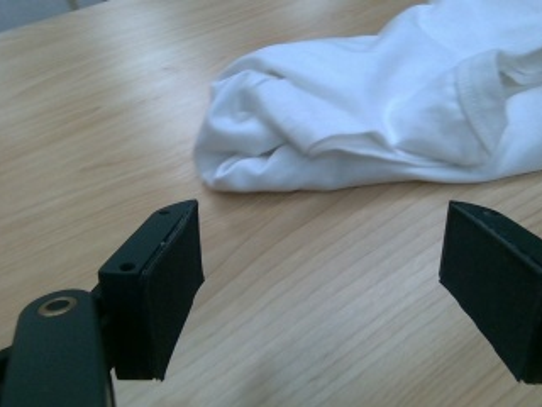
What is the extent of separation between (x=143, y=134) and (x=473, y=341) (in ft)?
0.68

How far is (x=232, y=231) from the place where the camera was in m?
0.18

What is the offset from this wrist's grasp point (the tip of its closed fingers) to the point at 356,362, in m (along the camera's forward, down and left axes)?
(0.019, 0.050, -0.016)

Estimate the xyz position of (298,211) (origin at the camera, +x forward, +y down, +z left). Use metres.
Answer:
(0.180, 0.004, -0.014)

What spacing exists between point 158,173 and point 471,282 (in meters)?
0.17

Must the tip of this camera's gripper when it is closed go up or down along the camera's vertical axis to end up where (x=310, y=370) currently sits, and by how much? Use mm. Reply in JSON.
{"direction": "down", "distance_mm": 53}

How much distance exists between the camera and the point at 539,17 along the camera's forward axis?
207 mm

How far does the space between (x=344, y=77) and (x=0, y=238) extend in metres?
0.20

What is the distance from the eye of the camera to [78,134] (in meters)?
0.24

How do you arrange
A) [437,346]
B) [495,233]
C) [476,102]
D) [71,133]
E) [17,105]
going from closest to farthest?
1. [495,233]
2. [437,346]
3. [476,102]
4. [71,133]
5. [17,105]

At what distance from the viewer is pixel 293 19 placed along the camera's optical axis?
313 millimetres

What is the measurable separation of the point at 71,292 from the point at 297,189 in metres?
0.13

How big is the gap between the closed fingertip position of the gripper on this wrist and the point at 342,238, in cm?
5.7

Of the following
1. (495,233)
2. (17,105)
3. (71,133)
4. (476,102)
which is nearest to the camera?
(495,233)

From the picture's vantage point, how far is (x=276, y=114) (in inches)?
7.11

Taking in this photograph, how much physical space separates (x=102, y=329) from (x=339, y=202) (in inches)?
5.14

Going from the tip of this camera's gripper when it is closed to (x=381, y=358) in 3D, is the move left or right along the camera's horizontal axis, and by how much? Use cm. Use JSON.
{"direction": "right", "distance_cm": 2.5}

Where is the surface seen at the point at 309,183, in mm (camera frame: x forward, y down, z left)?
(186, -10, -20)

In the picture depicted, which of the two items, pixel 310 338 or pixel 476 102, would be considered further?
pixel 476 102

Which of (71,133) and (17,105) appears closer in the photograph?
(71,133)

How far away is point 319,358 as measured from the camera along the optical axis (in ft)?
0.44

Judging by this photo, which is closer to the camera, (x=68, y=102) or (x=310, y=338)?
(x=310, y=338)

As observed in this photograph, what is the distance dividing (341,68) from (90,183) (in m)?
0.15

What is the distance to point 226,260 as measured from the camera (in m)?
0.17

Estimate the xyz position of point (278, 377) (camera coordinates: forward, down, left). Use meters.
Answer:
(0.131, 0.062, -0.003)

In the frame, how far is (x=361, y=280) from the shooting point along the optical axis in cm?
15.2

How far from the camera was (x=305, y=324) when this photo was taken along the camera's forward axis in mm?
143
